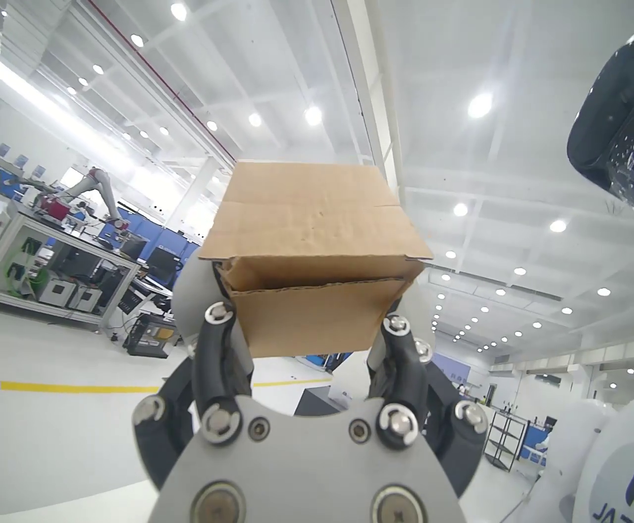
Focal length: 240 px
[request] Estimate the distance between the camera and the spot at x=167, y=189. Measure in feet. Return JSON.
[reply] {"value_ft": 24.8}
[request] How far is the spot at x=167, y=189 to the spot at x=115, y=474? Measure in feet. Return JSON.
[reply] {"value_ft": 26.7}
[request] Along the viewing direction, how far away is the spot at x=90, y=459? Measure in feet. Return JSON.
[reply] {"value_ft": 3.8}
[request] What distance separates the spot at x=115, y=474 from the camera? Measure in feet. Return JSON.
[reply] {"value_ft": 3.8}
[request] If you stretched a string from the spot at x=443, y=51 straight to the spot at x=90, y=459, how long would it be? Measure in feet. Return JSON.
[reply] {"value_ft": 20.7}
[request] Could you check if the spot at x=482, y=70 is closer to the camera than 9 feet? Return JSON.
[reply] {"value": false}
